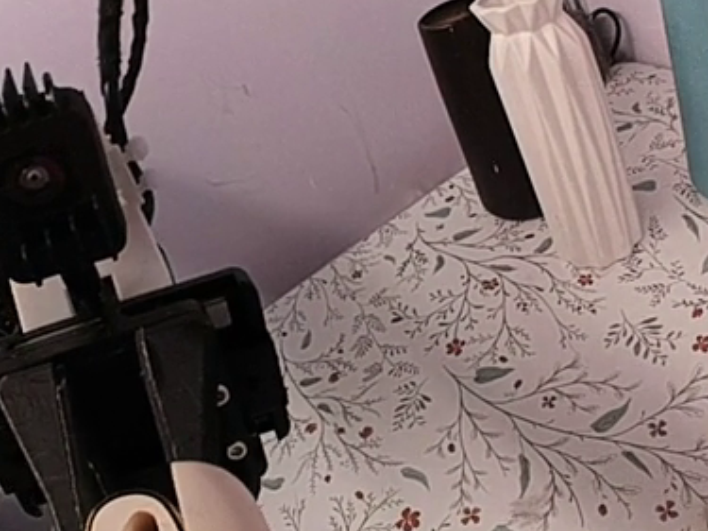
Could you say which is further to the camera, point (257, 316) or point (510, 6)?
point (510, 6)

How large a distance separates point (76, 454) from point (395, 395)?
1.324 feet

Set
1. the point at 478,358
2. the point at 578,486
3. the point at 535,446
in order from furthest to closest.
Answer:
1. the point at 478,358
2. the point at 535,446
3. the point at 578,486

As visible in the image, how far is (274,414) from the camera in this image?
21.3 cm

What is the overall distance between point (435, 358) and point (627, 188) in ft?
0.71

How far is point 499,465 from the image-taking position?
43.0 centimetres

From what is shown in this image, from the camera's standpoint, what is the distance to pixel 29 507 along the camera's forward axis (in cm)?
19.1

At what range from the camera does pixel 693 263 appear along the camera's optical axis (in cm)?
48.2

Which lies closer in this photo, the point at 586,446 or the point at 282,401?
the point at 282,401

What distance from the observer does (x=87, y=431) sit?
162 mm

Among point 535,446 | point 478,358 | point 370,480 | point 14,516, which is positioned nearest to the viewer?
point 535,446

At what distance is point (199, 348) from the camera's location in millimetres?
169

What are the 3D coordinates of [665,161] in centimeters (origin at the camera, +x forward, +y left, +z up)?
(59.3, -31.3, 10.7)

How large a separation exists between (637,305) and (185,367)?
41.5 cm

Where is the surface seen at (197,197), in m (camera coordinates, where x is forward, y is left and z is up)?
(0.716, 0.177, 0.078)

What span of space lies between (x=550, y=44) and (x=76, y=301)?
0.36 metres

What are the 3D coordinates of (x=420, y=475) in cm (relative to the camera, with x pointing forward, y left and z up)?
(45.4, -5.0, -15.3)

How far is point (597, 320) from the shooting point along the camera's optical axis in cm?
48.9

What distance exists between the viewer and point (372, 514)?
44.5 cm

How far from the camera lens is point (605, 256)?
1.700 feet

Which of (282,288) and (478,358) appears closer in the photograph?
(478,358)

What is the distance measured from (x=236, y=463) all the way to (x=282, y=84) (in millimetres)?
582

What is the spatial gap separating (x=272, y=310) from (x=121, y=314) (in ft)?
1.73
